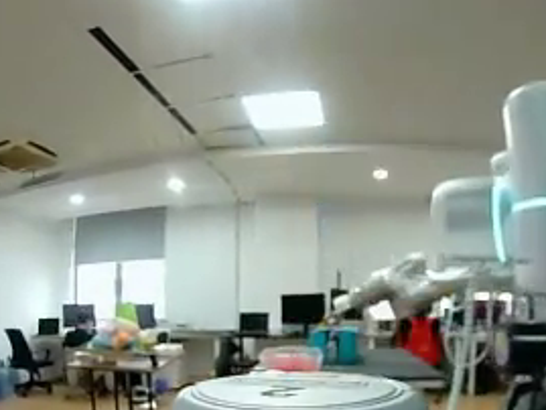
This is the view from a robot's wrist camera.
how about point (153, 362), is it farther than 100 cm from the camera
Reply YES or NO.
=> YES
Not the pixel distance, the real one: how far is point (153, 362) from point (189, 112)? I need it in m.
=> 2.134 m
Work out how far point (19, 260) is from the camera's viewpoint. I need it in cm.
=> 491.6 cm
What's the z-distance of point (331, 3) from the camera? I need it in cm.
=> 221.1 cm
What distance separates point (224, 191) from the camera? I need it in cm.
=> 518.1 cm
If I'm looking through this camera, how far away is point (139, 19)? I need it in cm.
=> 226.0 cm
